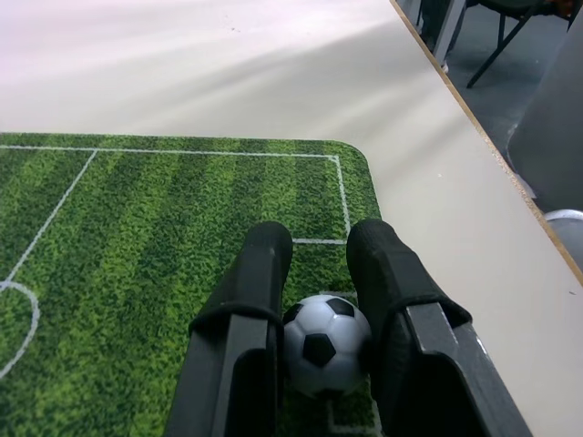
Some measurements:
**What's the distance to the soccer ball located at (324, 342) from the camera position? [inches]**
2.9

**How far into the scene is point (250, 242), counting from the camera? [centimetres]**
8.6

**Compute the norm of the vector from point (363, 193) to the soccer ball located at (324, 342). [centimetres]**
7.9

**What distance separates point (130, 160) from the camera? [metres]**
0.153

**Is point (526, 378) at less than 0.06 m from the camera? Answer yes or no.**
No

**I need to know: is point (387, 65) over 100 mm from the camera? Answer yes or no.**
Yes

